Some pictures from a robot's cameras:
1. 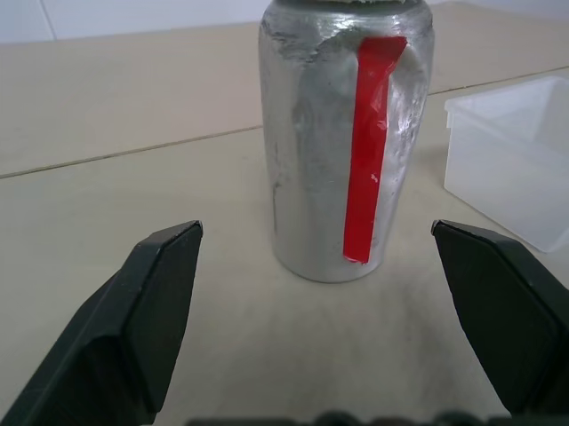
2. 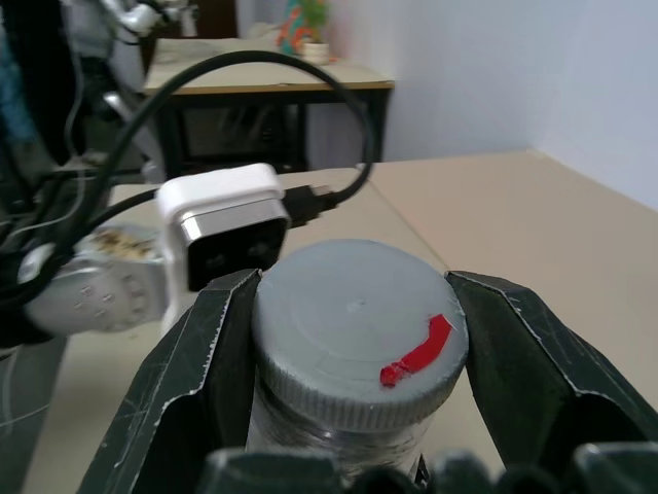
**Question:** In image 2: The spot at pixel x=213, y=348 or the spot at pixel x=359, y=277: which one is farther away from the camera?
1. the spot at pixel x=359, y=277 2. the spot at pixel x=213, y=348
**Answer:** 1

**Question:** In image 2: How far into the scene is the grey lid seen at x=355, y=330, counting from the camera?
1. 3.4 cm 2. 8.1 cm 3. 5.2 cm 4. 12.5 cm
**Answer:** 2

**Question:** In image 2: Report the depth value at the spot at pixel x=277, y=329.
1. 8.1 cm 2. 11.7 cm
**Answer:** 1

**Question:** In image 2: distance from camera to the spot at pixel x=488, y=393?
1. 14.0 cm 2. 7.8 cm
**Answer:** 2

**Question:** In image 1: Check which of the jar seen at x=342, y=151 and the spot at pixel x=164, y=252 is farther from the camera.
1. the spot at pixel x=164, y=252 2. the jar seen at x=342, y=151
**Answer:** 2

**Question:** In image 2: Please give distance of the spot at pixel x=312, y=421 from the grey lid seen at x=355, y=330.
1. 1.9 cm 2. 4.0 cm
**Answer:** 1

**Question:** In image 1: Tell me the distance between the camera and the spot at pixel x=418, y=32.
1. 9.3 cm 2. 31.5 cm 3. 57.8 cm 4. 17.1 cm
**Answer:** 1

